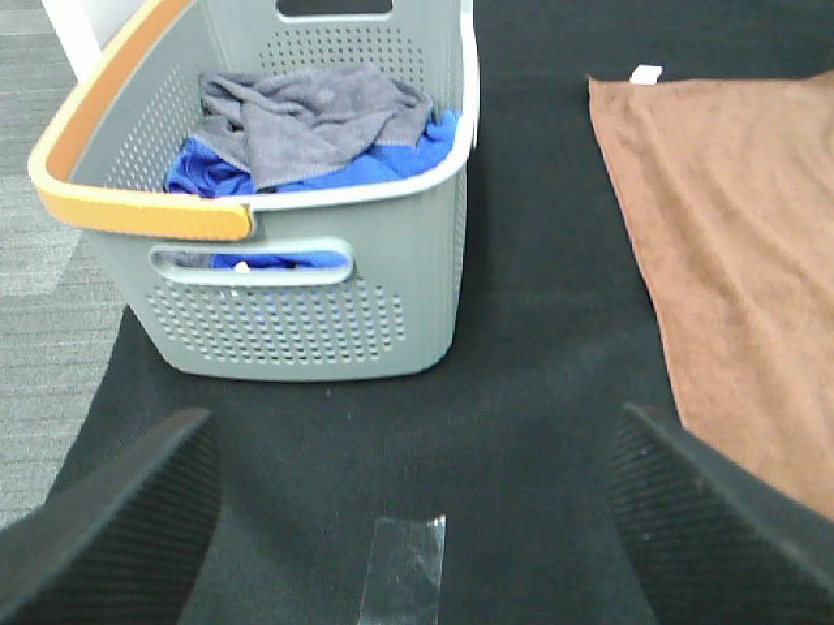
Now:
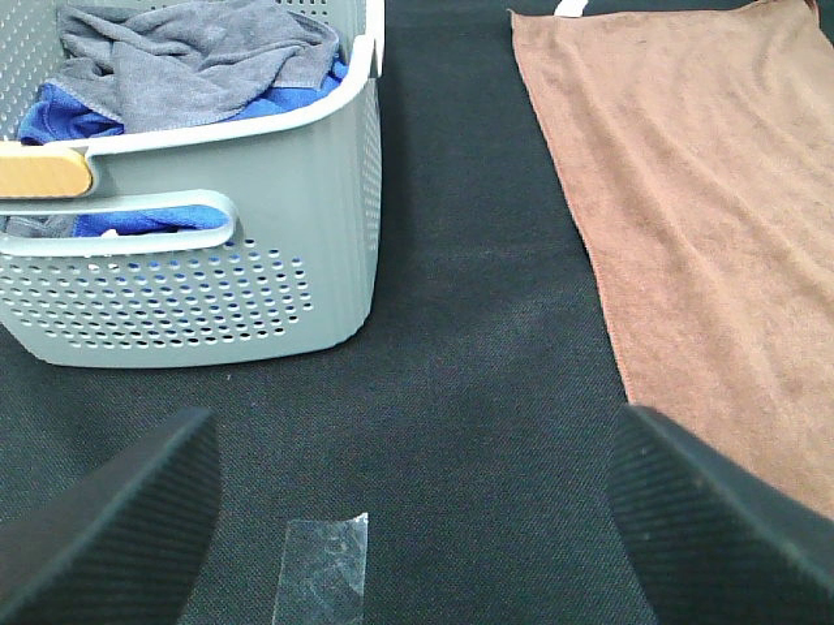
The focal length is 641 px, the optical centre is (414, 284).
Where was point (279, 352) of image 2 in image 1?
[372, 373]
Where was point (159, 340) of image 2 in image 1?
[275, 356]
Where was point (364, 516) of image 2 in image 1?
[442, 520]
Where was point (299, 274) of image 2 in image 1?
[397, 307]
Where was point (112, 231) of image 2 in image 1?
[243, 263]
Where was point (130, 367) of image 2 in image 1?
[246, 378]
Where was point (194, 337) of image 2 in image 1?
[304, 356]
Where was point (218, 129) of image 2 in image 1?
[349, 193]
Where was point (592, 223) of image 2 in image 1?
[657, 275]
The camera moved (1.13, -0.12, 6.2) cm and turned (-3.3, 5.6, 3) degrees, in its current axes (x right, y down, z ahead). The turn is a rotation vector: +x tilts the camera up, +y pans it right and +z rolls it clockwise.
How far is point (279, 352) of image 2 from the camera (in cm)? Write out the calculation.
In image 1: (372, 373)
Lens distortion: small
With the camera's turn undone = (372, 373) rotated by (3.3, -5.6, -3) degrees = (313, 340)
Shift in x = 313 − 279 = 34 px
Pixels from centre = 313 − 414 = -101 px
Depth = (focal length × move right − pixels from centre × move ahead) ÷ shift = (641 × 1.13 − (-101) × 6.2) ÷ 34 = (724.33 − (-626.2)) ÷ 34 = 1350.53 ÷ 34 = 39.7 cm
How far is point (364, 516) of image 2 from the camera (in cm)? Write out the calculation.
In image 1: (442, 520)
Lens distortion: small
With the camera's turn undone = (442, 520) rotated by (3.3, -5.6, -3) degrees = (391, 479)
Shift in y = 479 − 516 = -37 px
Pixels from centre = 479 − 284 = 195 px
Depth = (focal length × move down − pixels from centre × move ahead) ÷ shift = (641 × (-0.12) − 195 × 6.2) ÷ (-37) = (-76.92 − 1209) ÷ (-37) = -1285.92 ÷ (-37) = 34.8 cm
